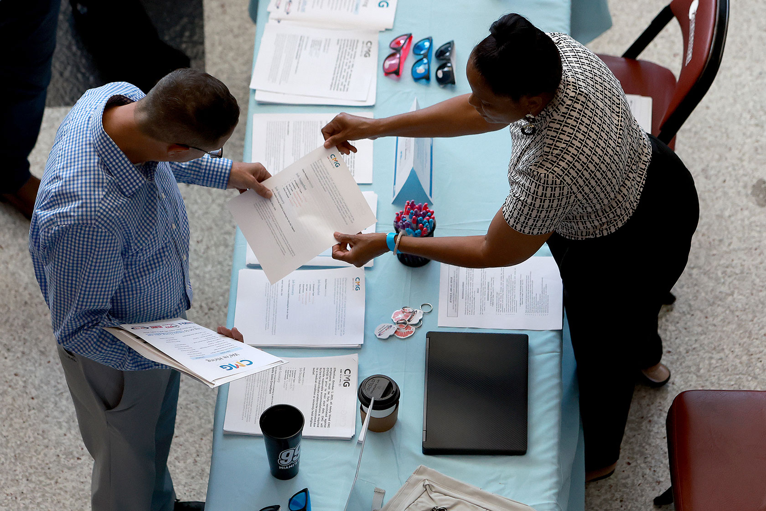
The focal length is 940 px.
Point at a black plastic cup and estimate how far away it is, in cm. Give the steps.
Pixel: (282, 439)
Edge pixels: (280, 404), (285, 479)
Span in pixels = sqrt((285 - 280)^2 + (479 - 404)^2) = 75 px
True span ≈ 15.4 cm
Distance = focal length * true span / span in pixels = 940 * 15.4 / 75 = 193.0 cm
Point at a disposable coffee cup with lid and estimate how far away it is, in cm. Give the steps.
Pixel: (380, 402)
Edge pixels: (376, 374), (382, 431)
Span in pixels = sqrt((382 - 376)^2 + (431 - 374)^2) = 57 px
True span ≈ 12.0 cm
Distance = focal length * true span / span in pixels = 940 * 12.0 / 57 = 197.9 cm
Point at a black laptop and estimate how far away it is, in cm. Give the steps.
Pixel: (475, 393)
Edge pixels: (470, 453), (479, 333)
Span in pixels = sqrt((479 - 470)^2 + (453 - 333)^2) = 120 px
True span ≈ 26.7 cm
Distance = focal length * true span / span in pixels = 940 * 26.7 / 120 = 209.2 cm
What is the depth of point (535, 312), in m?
2.23
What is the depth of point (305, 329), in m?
2.21
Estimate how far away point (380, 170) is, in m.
2.48
